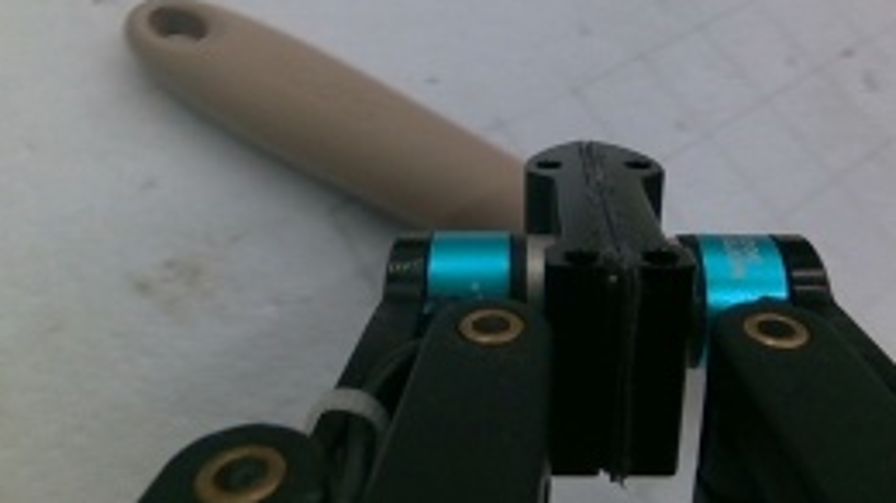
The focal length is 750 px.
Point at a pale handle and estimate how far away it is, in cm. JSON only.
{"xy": [263, 80], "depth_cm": 13.8}
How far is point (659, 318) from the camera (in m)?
0.072
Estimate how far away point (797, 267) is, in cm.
7.6
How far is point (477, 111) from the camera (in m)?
0.157
